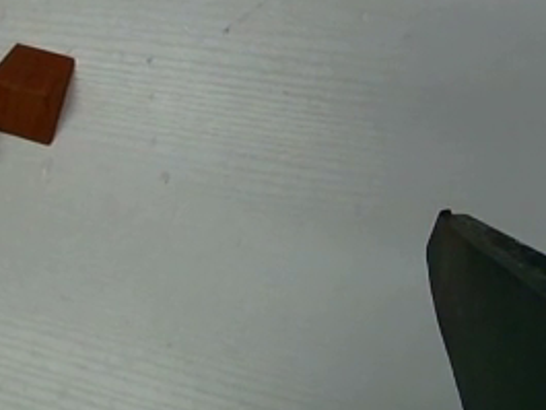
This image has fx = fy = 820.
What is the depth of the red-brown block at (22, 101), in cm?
35.1
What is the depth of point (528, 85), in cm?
32.4
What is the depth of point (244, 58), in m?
0.345
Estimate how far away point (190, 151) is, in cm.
34.5
